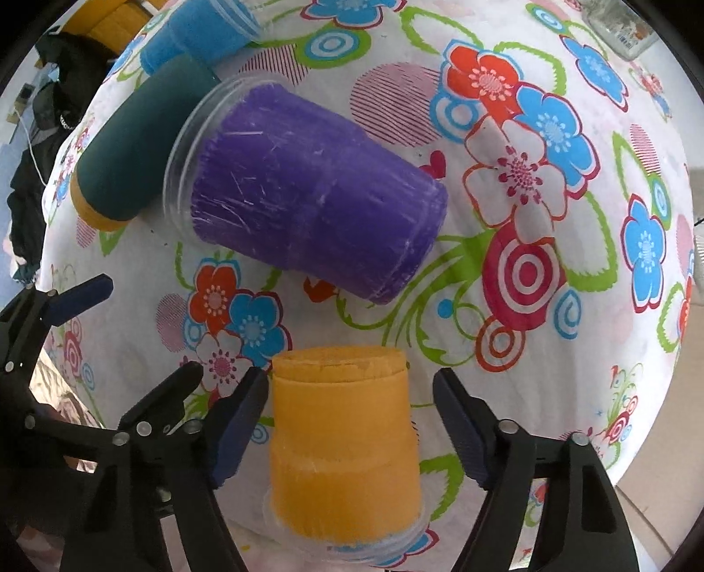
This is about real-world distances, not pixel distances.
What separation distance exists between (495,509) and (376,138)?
0.15 m

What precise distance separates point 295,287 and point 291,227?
63mm

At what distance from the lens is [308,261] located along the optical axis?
0.08m

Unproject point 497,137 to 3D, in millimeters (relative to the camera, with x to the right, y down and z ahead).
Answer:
(81, -90, 112)

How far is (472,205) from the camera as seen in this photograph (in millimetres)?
119

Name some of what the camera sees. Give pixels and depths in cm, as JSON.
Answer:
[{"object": "flowered tablecloth", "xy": [549, 307], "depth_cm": 11.8}, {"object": "purple cup", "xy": [307, 197], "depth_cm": 6.8}, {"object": "orange cup", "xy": [343, 444], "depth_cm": 7.8}]

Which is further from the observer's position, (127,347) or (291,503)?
(127,347)

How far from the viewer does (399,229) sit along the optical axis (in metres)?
0.07

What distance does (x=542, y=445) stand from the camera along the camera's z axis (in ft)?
0.21

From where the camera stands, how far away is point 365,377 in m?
0.08

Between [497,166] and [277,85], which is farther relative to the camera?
[497,166]

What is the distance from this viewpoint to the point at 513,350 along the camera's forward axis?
12.3 cm

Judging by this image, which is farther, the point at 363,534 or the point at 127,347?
the point at 127,347

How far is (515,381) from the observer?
0.12 meters

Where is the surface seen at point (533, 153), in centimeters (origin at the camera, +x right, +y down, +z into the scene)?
(10.4, -8.4, 11.1)

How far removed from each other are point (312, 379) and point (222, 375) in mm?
88

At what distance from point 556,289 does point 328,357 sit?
0.12 metres

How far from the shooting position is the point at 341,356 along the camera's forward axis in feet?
0.30
